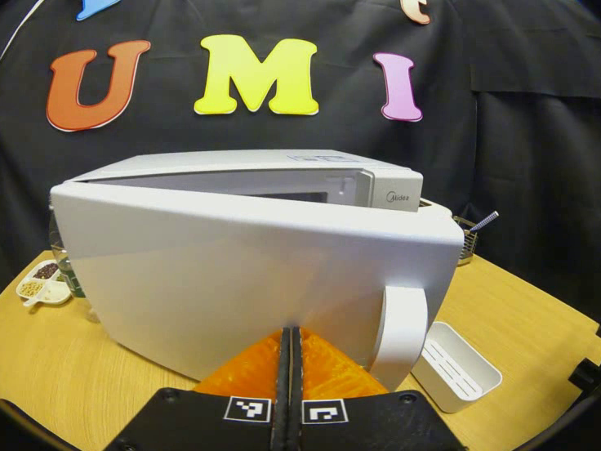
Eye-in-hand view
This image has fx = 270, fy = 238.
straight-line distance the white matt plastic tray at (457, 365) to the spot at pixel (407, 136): 79.6 cm.
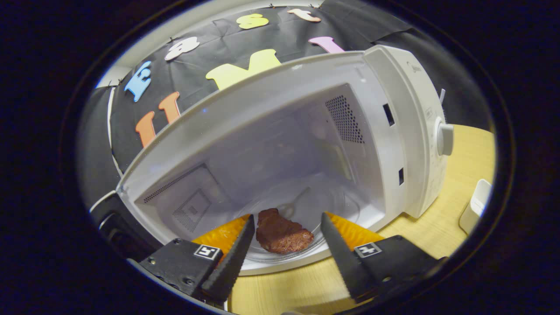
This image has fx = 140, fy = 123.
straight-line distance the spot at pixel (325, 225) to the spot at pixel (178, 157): 15.2 cm.
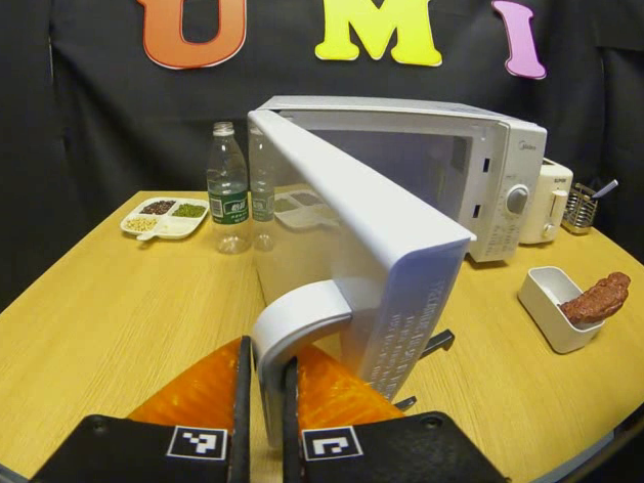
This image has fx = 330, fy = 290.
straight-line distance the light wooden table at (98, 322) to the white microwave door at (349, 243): 37.3 cm.
